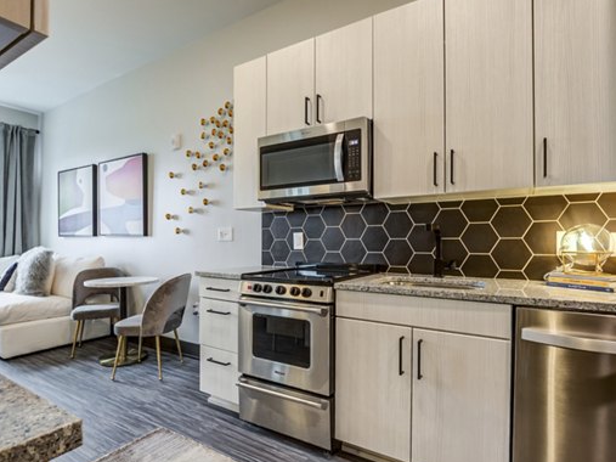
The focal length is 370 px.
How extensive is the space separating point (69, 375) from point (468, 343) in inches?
127

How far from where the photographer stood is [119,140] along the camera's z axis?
4.38 metres

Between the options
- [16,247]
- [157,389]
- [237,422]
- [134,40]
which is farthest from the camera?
[16,247]

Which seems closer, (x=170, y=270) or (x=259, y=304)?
(x=259, y=304)

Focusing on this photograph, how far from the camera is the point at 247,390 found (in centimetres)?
227

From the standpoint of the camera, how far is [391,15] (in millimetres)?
2159

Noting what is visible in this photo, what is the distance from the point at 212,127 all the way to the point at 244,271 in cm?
163

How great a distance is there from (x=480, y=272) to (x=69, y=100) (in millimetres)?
5564

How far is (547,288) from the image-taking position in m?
1.75

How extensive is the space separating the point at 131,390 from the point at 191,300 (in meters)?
0.98

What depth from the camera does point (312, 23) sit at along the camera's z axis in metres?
2.86

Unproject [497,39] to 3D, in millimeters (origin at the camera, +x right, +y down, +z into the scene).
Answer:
(936, -945, 1850)

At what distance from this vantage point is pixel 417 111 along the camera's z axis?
6.80 feet

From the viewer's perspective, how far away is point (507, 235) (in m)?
2.13

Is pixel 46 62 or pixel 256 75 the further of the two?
pixel 46 62

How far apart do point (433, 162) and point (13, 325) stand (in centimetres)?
407

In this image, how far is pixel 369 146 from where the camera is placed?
2211 millimetres

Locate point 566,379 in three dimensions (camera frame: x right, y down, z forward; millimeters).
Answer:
(1003, 578, 1444)

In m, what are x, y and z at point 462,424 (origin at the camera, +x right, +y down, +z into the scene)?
(0.69, 0.86, 1.65)

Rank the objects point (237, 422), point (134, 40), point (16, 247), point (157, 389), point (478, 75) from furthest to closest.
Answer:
point (16, 247) > point (134, 40) > point (157, 389) > point (237, 422) > point (478, 75)

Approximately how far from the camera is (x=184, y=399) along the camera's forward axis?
267 centimetres

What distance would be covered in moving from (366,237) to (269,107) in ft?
3.75

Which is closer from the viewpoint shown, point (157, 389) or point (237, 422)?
point (237, 422)
